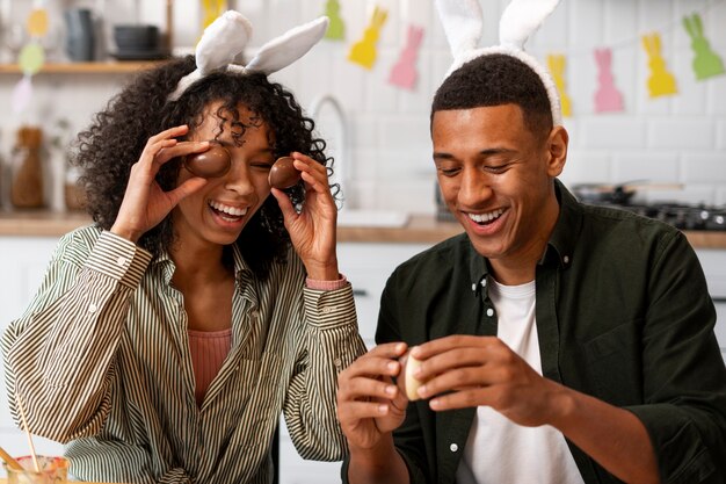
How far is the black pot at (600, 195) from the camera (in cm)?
364.1
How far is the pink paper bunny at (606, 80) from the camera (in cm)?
389.8
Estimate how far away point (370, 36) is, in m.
3.982
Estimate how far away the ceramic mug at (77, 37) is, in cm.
398.2
